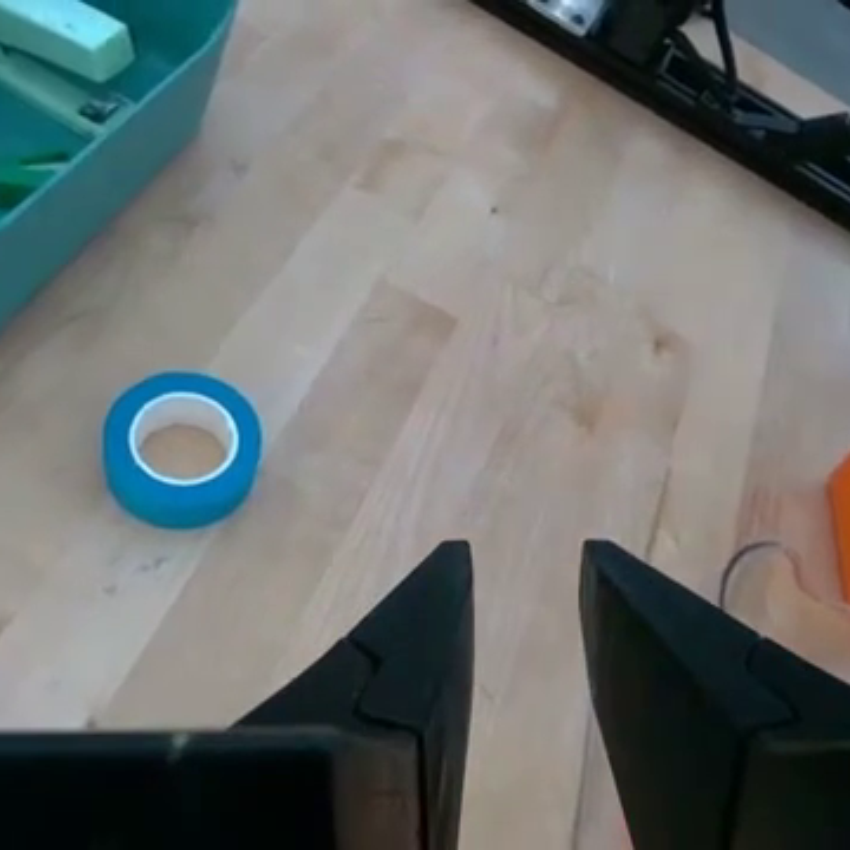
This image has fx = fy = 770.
width of the blue tape roll located at 180,397 in scene: 6 centimetres.
